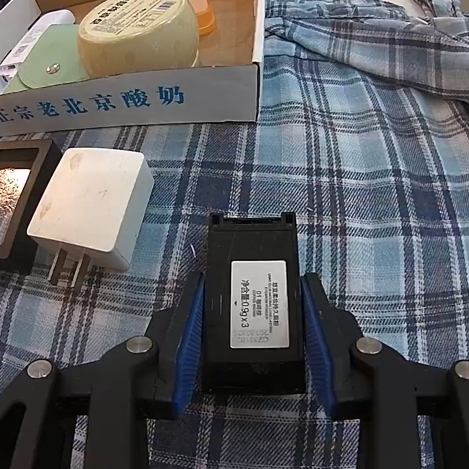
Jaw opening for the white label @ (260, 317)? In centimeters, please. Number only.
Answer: 1.9
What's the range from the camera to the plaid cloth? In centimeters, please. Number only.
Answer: 14.2
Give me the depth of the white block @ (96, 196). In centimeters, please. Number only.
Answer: 12.9
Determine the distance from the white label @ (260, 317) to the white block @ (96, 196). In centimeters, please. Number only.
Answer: 8.1
